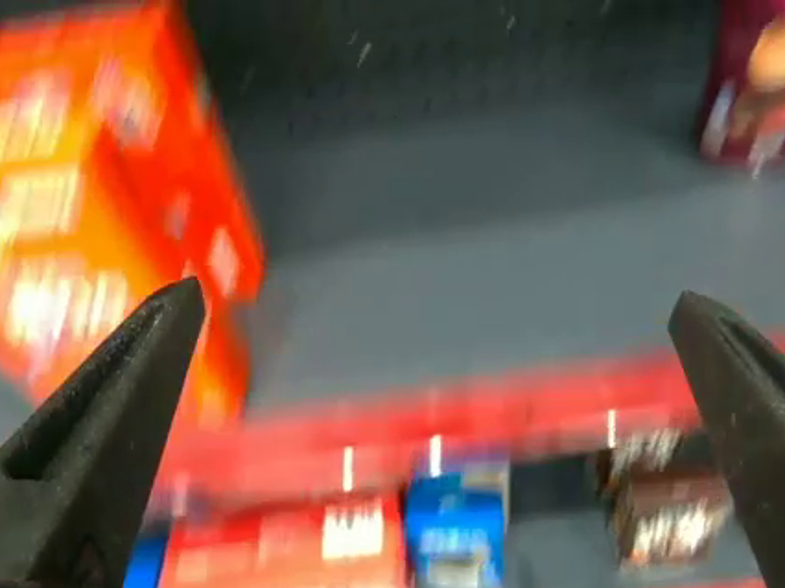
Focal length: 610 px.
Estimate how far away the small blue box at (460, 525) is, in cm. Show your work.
Real span ≈ 9.7 cm
Edges: (406, 525), (505, 525)
Apparent span = 505 − 406 = 99 px
Distance from the camera = focal length × real span / apparent span = 610 × 9.7 / 99 = 59.8 cm
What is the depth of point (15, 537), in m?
0.069
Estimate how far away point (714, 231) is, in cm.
38.5
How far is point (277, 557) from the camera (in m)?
0.583
